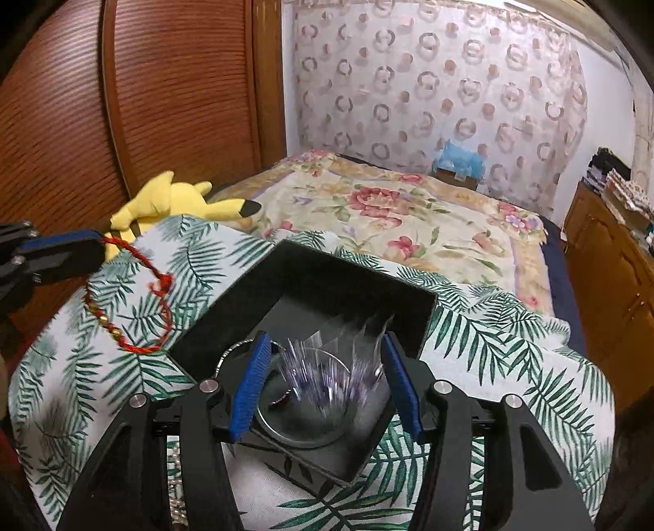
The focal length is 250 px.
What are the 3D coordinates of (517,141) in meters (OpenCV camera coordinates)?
(1.342, -0.938, 1.192)

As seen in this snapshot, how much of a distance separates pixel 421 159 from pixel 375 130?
41.6 centimetres

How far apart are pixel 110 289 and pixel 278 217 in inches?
26.44

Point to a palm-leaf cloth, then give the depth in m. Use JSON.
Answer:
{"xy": [491, 368], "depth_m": 0.168}

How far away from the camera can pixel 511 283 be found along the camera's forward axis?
625mm

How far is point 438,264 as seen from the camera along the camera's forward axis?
691 millimetres

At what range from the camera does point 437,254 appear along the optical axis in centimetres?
72.7

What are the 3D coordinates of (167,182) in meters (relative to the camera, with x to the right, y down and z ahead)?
(-0.434, -0.256, 0.558)

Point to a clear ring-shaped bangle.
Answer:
(303, 433)

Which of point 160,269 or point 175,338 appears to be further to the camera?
point 160,269

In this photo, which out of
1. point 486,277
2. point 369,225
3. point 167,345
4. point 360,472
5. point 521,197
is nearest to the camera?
point 360,472

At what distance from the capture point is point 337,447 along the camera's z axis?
0.439 ft

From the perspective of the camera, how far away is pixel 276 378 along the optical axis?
16.8 centimetres

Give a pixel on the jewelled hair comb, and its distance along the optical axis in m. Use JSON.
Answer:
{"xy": [327, 376], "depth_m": 0.165}

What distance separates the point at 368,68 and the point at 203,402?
208.2 centimetres

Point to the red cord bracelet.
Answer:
(135, 311)

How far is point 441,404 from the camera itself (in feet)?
0.221

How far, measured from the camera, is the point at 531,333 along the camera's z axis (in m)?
0.309

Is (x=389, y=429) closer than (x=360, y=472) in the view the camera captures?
No

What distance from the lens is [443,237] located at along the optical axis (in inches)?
31.45

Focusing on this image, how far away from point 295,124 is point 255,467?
238.7cm
